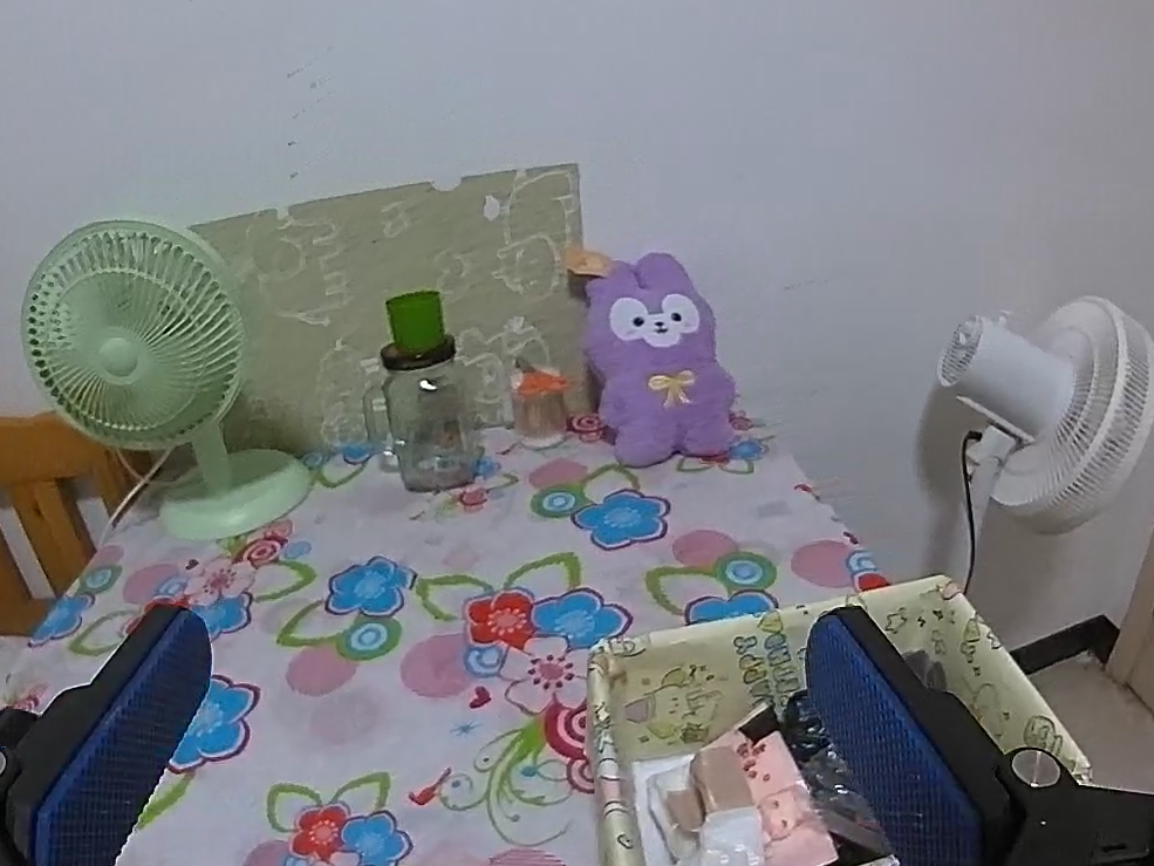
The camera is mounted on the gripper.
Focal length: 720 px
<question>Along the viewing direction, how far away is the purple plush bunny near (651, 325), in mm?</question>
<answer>From where the picture was taken, the purple plush bunny near (651, 325) is about 704 millimeters away.</answer>
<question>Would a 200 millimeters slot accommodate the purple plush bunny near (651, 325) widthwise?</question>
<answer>Yes</answer>
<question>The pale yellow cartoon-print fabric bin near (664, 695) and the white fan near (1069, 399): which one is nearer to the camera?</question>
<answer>In the comparison between the pale yellow cartoon-print fabric bin near (664, 695) and the white fan near (1069, 399), the closer to the camera is the pale yellow cartoon-print fabric bin.</answer>
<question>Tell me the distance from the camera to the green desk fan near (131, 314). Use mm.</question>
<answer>The estimated depth of the green desk fan near (131, 314) from the camera is 541 millimeters.</answer>
